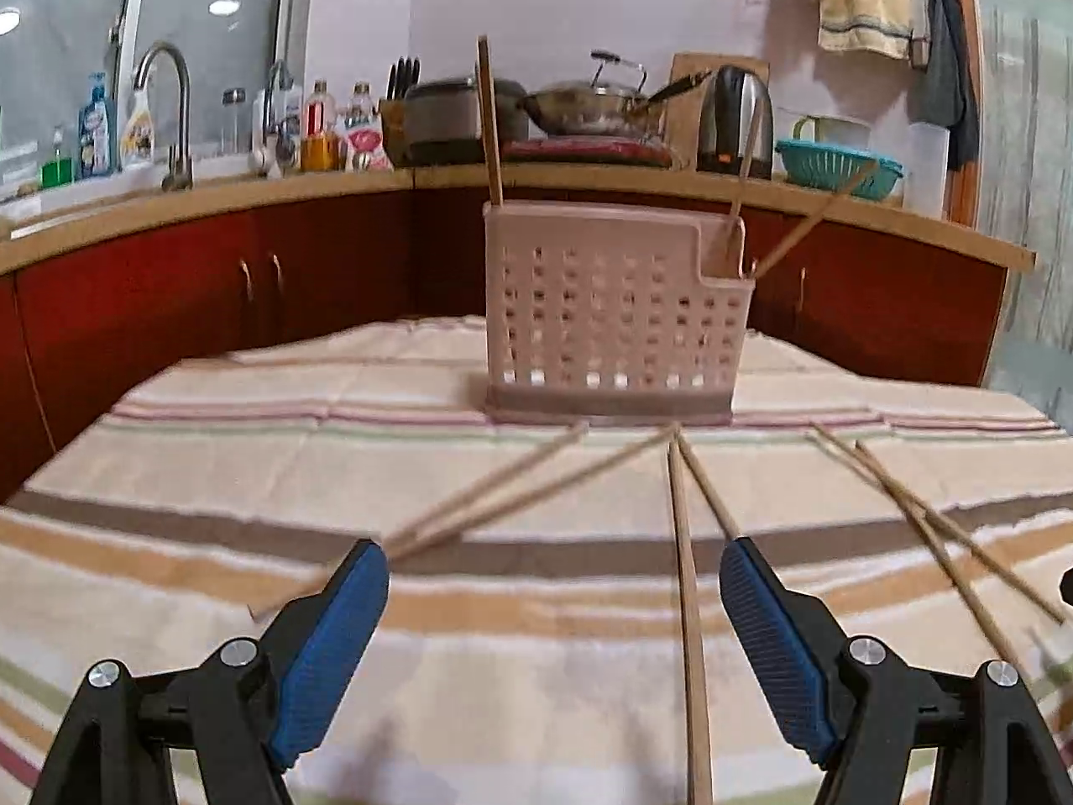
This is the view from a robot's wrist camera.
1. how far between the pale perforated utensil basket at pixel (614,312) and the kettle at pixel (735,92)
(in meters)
approx 0.71 m
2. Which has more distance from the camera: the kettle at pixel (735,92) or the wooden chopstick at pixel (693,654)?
The kettle, it's more distant.
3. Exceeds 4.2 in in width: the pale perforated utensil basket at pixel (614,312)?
Yep
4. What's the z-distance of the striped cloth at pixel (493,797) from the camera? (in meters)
Estimated at 0.13 m.
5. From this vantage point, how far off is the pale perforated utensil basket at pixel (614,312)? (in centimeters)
That's 33 cm.
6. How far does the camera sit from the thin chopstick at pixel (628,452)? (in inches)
About 13 in.
